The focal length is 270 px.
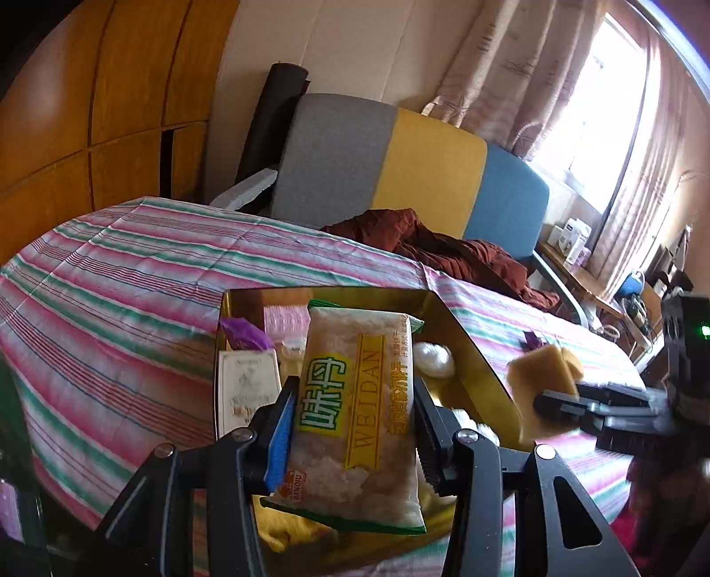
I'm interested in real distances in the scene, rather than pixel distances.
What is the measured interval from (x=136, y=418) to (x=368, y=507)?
0.770ft

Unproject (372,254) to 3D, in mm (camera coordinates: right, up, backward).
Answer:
(36, 107, -520)

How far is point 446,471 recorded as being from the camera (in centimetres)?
6.8

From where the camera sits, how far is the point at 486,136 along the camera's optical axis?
3.036ft

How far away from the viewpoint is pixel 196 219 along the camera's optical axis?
1.548ft

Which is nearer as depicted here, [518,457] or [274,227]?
[518,457]

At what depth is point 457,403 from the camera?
0.954ft

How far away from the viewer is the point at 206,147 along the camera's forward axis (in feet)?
3.39

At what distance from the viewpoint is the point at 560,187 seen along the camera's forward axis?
1.09 metres

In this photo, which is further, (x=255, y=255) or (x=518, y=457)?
(x=255, y=255)

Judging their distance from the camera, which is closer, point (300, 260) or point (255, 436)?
point (255, 436)

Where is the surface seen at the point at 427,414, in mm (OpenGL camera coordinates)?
(26, -38, -90)

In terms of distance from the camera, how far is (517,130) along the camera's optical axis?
83.4 centimetres

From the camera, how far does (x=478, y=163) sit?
0.87m

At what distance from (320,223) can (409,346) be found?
3.156ft

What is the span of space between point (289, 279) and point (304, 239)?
133mm

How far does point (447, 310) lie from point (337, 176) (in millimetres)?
774

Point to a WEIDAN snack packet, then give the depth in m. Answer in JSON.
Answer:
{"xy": [355, 417], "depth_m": 0.097}

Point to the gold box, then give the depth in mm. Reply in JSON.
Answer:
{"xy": [470, 351], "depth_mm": 302}
